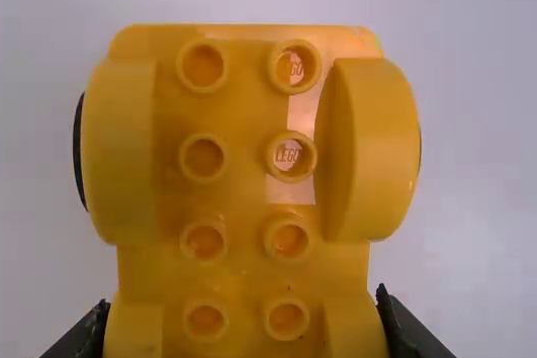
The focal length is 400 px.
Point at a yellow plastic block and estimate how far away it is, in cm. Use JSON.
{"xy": [250, 153], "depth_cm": 7.2}
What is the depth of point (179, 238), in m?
0.076
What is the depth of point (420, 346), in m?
0.068
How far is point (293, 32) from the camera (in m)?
0.073
